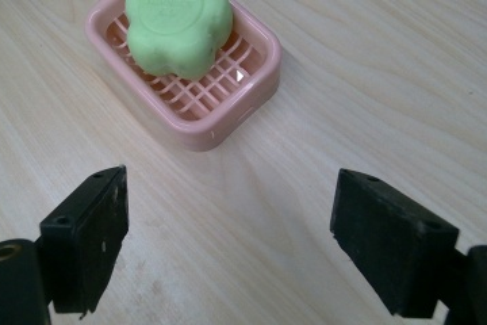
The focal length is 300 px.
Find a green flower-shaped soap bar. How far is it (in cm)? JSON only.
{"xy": [179, 35], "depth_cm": 16.2}
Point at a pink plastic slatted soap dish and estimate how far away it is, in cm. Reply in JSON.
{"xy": [222, 115], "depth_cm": 17.0}
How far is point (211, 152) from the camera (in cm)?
19.8
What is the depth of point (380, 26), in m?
0.202
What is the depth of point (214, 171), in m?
0.195
